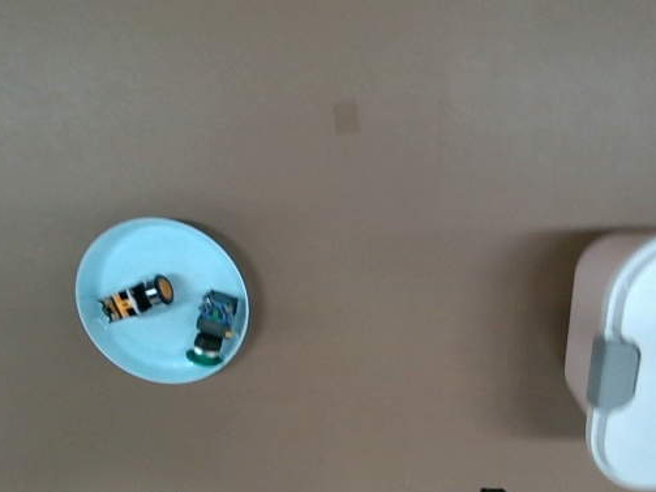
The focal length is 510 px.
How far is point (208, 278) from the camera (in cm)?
55.3
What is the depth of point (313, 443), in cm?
61.7
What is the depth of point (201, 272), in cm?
55.1
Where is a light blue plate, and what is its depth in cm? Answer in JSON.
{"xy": [148, 345], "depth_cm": 57.7}
